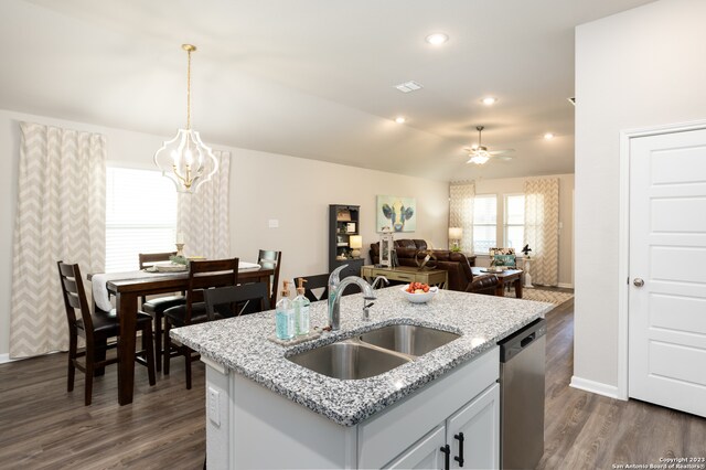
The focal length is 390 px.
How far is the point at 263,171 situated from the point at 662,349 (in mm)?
5086

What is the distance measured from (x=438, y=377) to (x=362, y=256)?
21.0ft

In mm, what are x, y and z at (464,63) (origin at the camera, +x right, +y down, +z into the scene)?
(1125, -1723, 3877)

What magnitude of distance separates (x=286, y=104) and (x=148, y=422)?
3.74 m

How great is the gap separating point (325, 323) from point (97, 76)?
11.7ft

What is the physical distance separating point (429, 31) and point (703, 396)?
3367mm

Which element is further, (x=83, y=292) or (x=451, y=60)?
(x=451, y=60)

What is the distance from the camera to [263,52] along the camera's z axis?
12.0 ft

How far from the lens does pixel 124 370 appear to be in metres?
2.87

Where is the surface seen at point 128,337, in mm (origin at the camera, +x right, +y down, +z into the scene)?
(-1688, 767, 2902)

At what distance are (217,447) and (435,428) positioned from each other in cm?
83

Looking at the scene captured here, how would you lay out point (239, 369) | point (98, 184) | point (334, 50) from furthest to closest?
point (98, 184)
point (334, 50)
point (239, 369)

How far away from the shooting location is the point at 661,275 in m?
2.80

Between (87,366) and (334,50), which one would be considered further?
(334,50)

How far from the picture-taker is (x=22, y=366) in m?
3.65

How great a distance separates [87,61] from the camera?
3498 millimetres

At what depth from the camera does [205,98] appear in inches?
174

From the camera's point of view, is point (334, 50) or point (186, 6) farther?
point (334, 50)

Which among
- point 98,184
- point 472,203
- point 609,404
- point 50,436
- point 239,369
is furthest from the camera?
point 472,203

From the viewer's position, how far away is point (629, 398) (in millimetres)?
2955

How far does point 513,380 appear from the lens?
5.83 feet

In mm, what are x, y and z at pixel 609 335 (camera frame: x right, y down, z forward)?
(2017, 794, 3035)

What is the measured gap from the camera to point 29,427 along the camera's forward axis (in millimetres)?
2553
